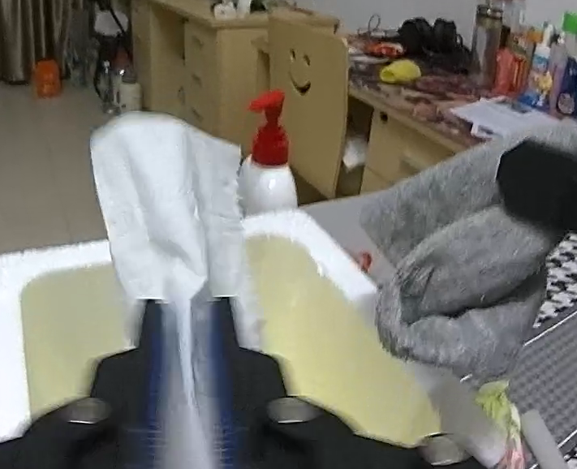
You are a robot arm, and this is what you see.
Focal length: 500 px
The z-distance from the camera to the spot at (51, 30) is 301.0 centimetres.
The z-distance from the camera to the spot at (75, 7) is 290.7 centimetres.
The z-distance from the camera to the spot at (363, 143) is 118.0 centimetres.
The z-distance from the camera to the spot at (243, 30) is 164.4 centimetres.
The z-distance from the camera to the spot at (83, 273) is 21.7 centimetres.
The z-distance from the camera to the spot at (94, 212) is 179.8 centimetres.
